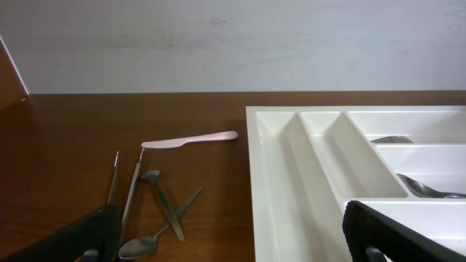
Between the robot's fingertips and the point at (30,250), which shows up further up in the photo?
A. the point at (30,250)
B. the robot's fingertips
B.

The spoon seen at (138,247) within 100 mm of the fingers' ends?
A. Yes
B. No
B.

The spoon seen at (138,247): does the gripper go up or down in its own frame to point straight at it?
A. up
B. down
B.

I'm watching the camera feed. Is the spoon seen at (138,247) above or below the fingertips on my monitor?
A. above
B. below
B.

